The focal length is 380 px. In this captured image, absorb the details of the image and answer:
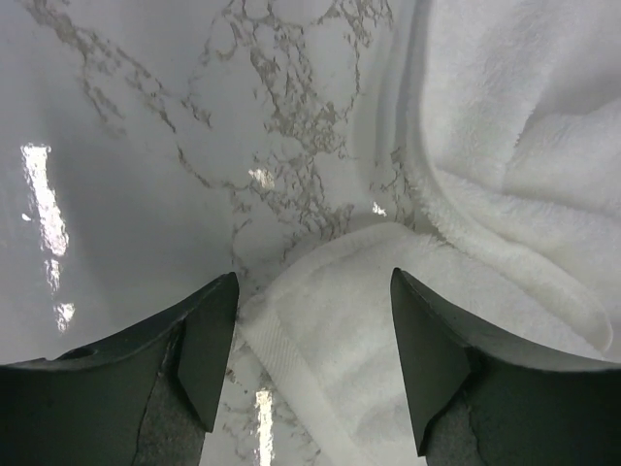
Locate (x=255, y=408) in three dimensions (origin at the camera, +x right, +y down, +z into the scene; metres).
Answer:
(-0.028, 0.081, 0.177)

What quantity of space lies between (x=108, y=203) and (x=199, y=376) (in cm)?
6.6

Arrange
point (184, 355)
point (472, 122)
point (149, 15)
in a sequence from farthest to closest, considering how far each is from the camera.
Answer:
point (472, 122) > point (149, 15) > point (184, 355)

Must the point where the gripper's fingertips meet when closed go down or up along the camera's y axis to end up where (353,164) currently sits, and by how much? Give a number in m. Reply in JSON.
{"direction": "up", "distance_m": 0.048}

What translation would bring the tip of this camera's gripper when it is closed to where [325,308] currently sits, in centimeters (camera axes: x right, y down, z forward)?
(0.6, 1.4, 1.7)

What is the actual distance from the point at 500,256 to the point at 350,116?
9.3cm

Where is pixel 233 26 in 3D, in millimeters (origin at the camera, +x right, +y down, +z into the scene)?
(-28, -69, 126)

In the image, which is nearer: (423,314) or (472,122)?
(423,314)

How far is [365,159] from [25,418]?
140 mm

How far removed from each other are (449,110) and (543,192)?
0.217ft

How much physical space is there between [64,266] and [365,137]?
4.77 inches

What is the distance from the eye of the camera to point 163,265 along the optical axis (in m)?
0.139

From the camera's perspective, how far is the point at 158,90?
122 mm

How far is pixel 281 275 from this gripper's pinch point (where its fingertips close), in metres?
0.017

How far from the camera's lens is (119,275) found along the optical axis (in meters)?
0.133

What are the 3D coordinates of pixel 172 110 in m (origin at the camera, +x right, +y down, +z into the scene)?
(-0.048, -0.041, 0.125)

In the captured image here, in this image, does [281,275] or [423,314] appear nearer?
[423,314]

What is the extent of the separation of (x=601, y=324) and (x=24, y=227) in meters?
0.251

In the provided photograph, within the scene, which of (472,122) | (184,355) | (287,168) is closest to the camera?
(184,355)

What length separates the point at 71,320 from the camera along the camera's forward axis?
131mm

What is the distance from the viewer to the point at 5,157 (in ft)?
0.361

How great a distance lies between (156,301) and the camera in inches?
5.59

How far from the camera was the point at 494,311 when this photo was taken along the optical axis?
17.2cm

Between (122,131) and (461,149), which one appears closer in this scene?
(122,131)

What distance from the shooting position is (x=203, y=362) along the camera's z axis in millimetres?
106

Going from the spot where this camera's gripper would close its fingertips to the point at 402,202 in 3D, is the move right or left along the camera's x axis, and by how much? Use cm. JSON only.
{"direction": "right", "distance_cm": 4.2}

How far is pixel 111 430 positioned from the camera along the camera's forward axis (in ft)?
0.202
